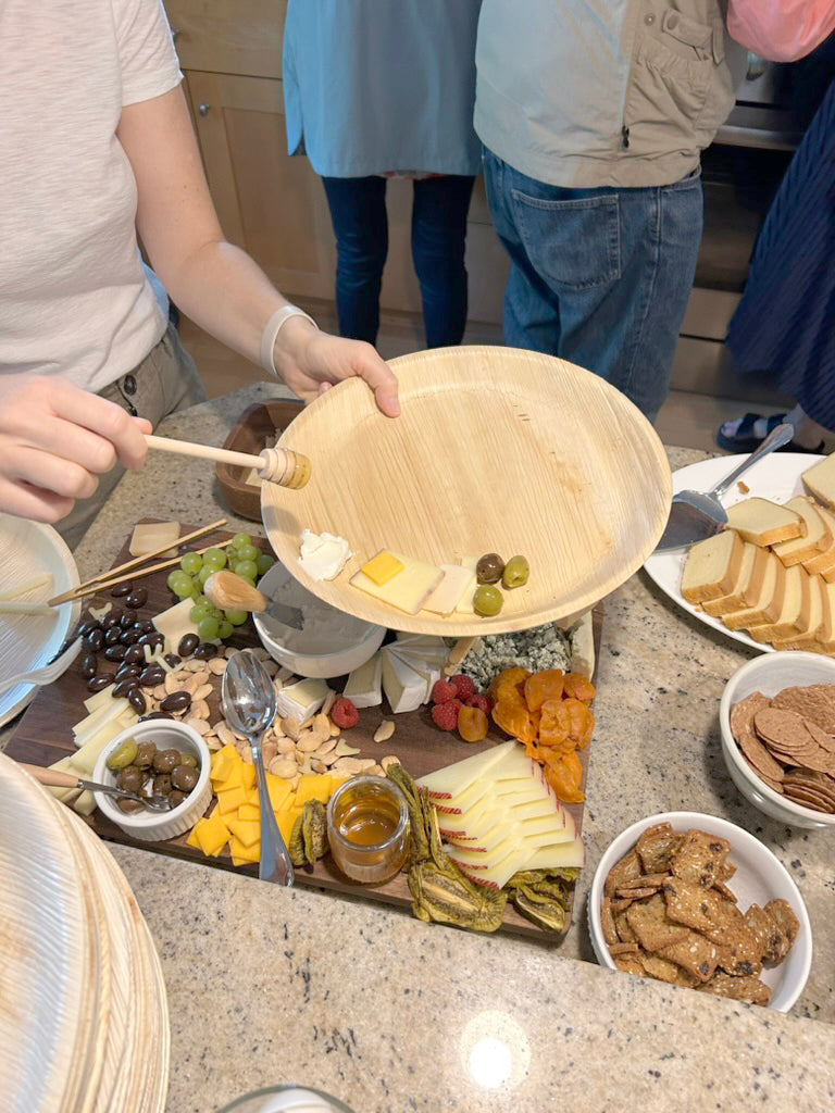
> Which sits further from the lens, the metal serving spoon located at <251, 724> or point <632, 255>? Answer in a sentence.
In this photo, of point <632, 255> and the metal serving spoon located at <251, 724>, the more distant one is point <632, 255>.
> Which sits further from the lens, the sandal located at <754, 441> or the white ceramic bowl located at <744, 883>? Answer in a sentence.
In this photo, of the white ceramic bowl located at <744, 883> and the sandal located at <754, 441>, the more distant one is the sandal.
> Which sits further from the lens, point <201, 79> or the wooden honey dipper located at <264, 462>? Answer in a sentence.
In this photo, of the wooden honey dipper located at <264, 462> and point <201, 79>, the more distant one is point <201, 79>.
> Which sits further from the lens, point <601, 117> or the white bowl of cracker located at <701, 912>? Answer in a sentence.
In this photo, of the white bowl of cracker located at <701, 912> and point <601, 117>, the more distant one is point <601, 117>.
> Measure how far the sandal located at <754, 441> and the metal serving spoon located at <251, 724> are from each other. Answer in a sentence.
The 3D distance between the sandal located at <754, 441> and the metal serving spoon located at <251, 724> comes to 138.0 cm.
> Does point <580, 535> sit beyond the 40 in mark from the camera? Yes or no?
no
